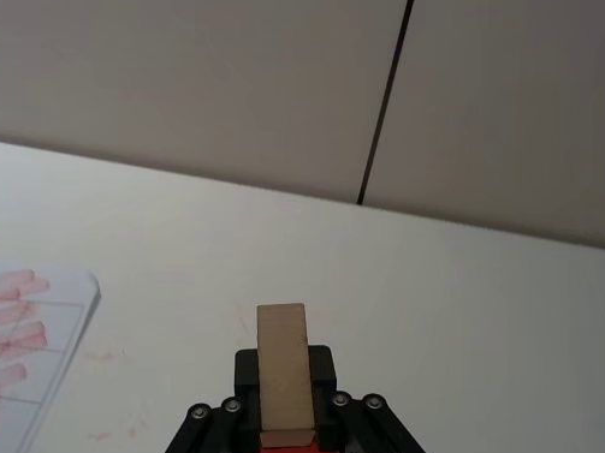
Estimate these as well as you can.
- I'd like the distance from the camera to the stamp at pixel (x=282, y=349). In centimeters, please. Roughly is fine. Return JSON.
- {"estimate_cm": 16}
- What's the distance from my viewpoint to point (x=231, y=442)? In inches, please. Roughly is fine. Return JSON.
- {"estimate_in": 5}
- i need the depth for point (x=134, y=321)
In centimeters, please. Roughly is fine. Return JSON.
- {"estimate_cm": 31}
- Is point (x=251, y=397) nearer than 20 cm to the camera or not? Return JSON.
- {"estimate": true}
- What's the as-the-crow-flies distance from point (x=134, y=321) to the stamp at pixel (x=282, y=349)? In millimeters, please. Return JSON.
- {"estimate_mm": 189}
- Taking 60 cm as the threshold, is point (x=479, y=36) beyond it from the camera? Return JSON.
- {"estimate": false}
